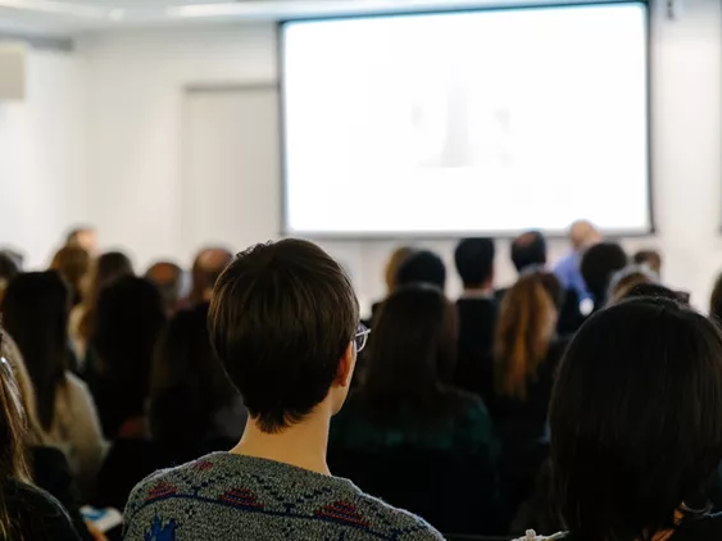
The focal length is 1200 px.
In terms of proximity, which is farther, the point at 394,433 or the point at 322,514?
the point at 394,433

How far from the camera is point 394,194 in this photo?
902cm

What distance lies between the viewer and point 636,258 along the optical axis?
5872mm

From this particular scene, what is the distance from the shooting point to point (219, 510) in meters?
1.41

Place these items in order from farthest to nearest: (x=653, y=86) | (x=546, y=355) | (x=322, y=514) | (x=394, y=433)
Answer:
1. (x=653, y=86)
2. (x=546, y=355)
3. (x=394, y=433)
4. (x=322, y=514)

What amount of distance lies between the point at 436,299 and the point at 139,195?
272 inches

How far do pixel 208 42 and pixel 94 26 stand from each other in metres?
0.91

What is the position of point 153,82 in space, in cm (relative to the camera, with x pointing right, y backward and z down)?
(-170, -973, -154)

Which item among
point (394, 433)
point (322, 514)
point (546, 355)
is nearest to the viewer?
point (322, 514)

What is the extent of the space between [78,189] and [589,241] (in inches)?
178

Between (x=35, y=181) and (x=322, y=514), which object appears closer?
(x=322, y=514)

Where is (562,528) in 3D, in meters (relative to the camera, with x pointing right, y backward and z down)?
(0.42, -2.49, 0.54)

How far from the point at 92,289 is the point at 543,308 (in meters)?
1.92

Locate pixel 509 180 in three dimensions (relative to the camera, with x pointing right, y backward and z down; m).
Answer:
(1.08, -8.73, -0.66)

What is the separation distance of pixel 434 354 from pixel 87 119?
24.0 feet

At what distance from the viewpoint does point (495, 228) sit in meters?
8.79

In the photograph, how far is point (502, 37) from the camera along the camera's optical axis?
28.3 ft

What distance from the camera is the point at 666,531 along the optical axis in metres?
1.49

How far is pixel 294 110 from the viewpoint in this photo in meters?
9.18

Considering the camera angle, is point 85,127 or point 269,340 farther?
point 85,127

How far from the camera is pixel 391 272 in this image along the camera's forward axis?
17.0ft

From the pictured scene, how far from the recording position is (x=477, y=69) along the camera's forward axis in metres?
8.71

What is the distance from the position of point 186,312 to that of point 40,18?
19.8 ft
